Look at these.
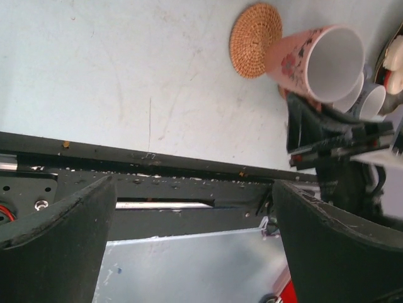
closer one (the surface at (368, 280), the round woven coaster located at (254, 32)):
The surface at (368, 280).
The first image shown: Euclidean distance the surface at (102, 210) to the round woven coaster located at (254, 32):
33.3 cm.
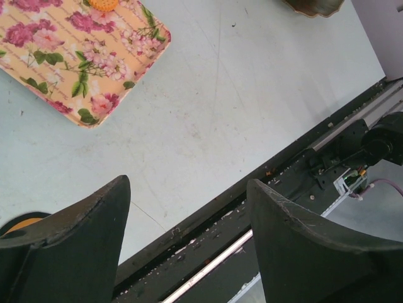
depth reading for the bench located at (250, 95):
51.1 cm.
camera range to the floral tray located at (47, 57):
36.7 cm.
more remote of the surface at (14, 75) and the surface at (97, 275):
The surface at (14, 75).
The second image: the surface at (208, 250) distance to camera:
43.8 cm.
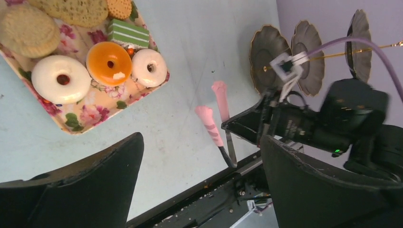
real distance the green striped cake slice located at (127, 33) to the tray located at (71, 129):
18.0 cm.
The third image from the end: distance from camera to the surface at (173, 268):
53.5 cm.
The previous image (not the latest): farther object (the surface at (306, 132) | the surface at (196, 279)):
The surface at (306, 132).
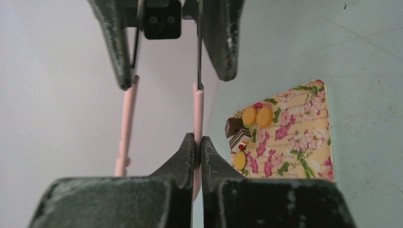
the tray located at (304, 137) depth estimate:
38.4 cm.
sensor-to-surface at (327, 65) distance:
37.2 cm.
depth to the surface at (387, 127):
27.3 cm.
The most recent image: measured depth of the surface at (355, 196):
29.2 cm.
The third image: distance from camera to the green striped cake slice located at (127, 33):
34.5 cm.
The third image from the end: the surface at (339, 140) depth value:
56.6 cm.
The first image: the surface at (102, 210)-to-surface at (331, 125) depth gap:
16.5 cm.
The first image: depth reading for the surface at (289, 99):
35.5 cm.
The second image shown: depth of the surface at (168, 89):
44.3 cm.
